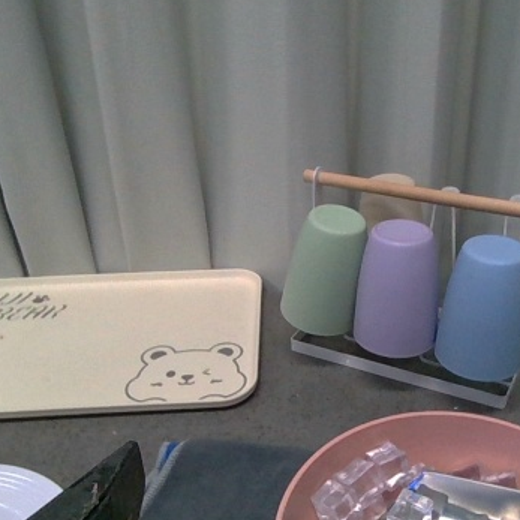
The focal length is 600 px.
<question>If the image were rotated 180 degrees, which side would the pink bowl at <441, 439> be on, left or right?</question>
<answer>Left.</answer>
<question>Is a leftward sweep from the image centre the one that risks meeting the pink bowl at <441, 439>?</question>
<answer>No.</answer>
